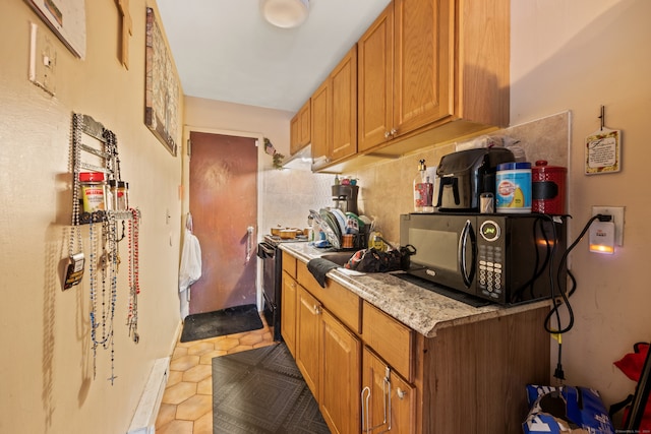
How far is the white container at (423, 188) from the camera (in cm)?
128.0
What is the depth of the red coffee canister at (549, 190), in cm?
89.3
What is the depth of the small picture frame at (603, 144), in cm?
85.4
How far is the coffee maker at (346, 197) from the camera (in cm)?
220.7
